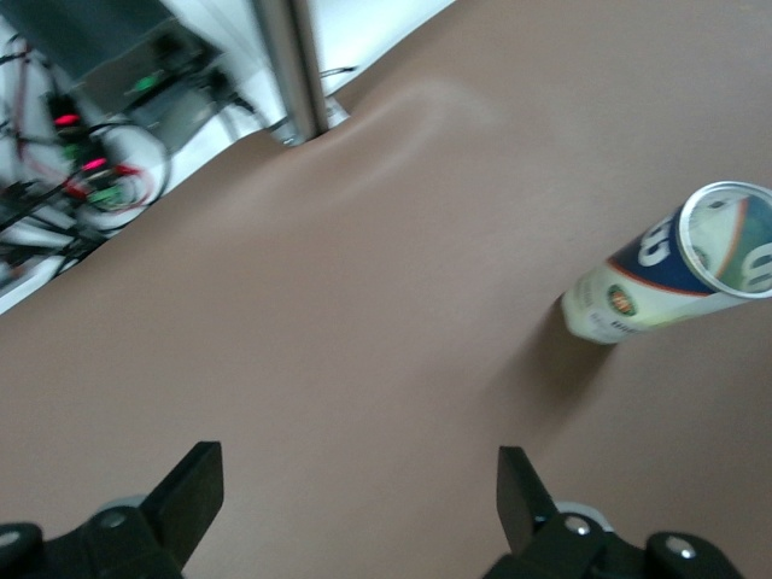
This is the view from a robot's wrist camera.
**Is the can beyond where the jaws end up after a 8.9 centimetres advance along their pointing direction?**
yes

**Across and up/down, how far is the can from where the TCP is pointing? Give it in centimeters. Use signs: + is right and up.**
+19.6, +5.6

